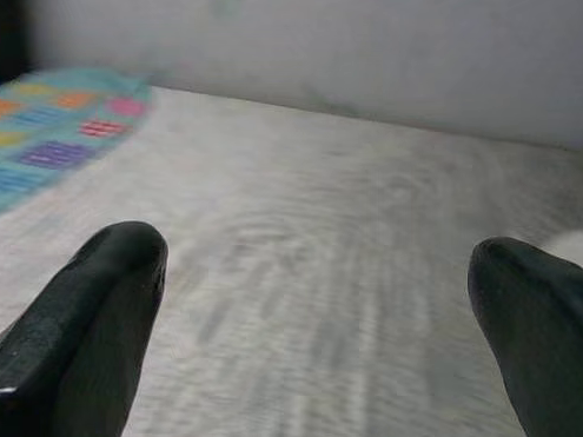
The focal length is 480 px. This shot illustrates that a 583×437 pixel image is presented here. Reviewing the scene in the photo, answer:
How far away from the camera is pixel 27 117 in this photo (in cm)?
112.3

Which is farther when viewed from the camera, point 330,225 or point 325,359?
point 330,225

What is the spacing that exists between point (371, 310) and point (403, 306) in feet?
0.160

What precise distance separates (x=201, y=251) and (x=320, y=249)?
0.612 ft

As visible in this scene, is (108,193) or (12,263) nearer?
(12,263)

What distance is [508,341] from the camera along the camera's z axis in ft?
0.288

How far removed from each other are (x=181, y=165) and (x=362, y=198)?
1.228 ft

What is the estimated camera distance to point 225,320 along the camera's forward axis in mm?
597

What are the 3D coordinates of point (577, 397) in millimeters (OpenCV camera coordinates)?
(41, 25, 67)

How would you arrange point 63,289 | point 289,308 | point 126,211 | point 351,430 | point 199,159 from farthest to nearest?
1. point 199,159
2. point 126,211
3. point 289,308
4. point 351,430
5. point 63,289

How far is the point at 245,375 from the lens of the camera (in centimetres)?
52.5

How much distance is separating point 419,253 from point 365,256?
3.73 inches

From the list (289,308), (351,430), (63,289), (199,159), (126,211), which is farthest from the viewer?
(199,159)

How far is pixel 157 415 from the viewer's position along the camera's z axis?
471 millimetres

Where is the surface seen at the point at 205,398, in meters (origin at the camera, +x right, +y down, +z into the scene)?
(-0.090, 0.188, 0.494)

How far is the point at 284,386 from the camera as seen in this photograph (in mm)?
518

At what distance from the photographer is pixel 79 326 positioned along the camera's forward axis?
0.211ft

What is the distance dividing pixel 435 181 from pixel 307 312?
1.744ft

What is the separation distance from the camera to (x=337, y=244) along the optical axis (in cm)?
77.8

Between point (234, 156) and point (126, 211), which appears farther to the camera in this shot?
point (234, 156)

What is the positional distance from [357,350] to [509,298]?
51.3 cm

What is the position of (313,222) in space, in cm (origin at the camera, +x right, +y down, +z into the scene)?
(3.9, 0.6, 83.2)

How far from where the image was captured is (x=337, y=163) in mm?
1069
